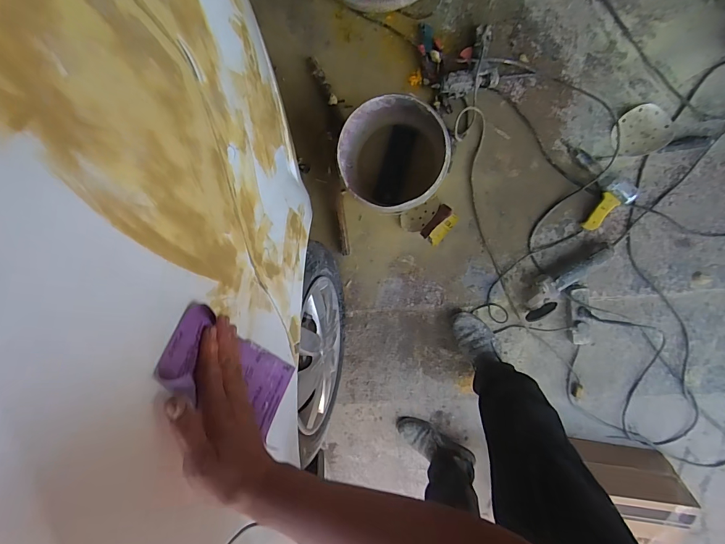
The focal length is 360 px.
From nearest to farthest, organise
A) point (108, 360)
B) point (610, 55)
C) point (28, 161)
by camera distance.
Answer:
1. point (28, 161)
2. point (108, 360)
3. point (610, 55)

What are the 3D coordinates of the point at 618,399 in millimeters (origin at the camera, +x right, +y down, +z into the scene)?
(773, 385, 1100)

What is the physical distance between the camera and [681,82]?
0.981m

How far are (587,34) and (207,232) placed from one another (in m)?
1.151

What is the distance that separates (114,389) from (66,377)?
0.043m

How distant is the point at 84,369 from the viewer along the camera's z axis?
0.303m

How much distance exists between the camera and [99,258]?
0.981ft

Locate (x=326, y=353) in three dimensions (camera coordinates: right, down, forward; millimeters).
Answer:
(-92, 212, 944)

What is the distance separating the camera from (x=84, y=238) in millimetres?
286

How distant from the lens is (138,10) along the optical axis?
34.4 centimetres

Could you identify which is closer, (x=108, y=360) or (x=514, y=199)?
(x=108, y=360)

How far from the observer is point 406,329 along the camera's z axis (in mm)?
1176

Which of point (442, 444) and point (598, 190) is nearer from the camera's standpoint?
point (598, 190)

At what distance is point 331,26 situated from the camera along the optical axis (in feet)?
3.501

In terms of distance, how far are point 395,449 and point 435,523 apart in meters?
1.035

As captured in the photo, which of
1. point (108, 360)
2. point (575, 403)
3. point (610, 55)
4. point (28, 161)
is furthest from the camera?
point (575, 403)

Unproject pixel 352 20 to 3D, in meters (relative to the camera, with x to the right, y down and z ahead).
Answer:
(-0.028, -0.729, 1.058)

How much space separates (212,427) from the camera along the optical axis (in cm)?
35.5

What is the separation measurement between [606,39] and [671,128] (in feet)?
0.987

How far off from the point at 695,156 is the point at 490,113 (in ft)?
1.838

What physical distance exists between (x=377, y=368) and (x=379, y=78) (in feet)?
2.934

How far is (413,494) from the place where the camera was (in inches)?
52.51

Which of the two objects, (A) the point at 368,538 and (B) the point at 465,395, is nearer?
(A) the point at 368,538
